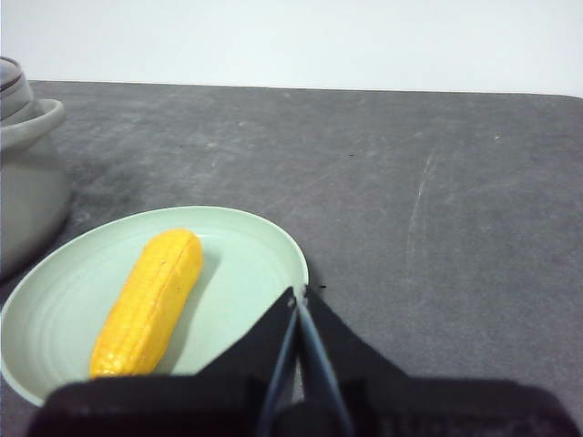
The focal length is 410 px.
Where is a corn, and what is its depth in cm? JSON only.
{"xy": [132, 341], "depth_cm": 22.9}
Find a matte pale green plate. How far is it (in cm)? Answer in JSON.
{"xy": [56, 311], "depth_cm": 28.8}
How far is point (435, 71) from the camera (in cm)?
71.5
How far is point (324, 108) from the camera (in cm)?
66.7
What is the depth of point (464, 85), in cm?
71.9
